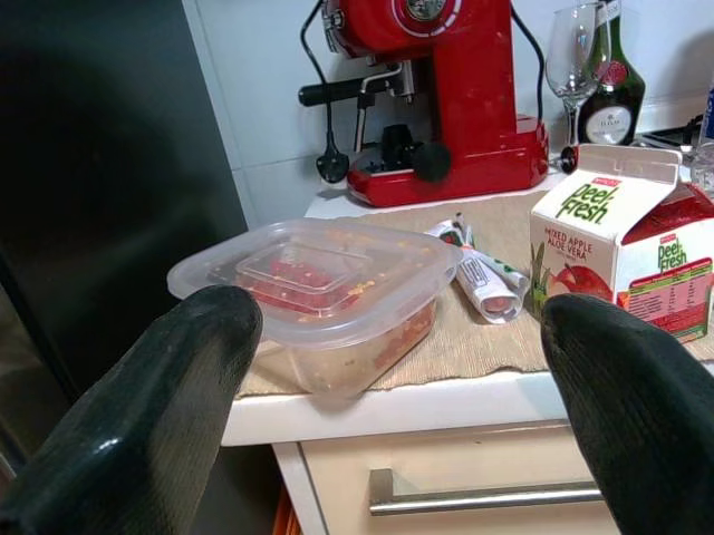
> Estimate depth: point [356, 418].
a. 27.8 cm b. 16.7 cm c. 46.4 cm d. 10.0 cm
a
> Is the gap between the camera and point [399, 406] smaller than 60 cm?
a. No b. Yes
b
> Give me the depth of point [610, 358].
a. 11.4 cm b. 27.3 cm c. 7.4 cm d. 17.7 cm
c
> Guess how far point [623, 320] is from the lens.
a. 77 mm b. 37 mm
a
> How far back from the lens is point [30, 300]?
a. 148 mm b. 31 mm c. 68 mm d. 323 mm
d
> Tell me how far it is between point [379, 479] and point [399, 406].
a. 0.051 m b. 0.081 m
b
